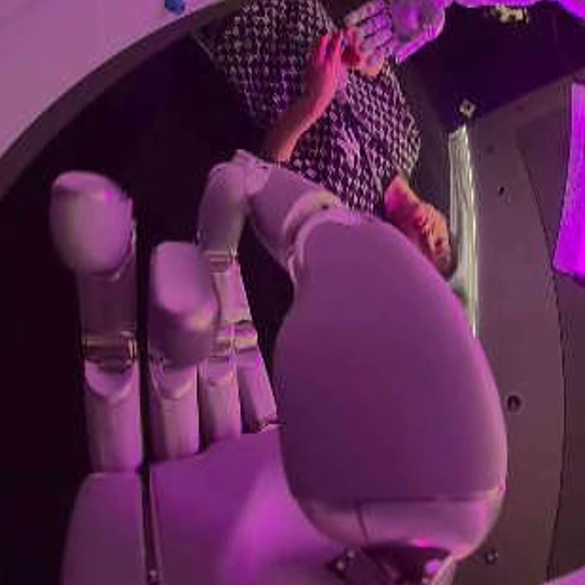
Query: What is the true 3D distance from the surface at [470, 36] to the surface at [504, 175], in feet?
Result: 3.6
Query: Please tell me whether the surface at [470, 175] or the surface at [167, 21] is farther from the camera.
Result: surface at [470, 175]
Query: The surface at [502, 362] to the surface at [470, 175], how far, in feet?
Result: 4.6
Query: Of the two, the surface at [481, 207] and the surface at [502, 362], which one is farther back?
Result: surface at [481, 207]
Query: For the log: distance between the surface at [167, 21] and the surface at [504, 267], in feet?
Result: 6.7
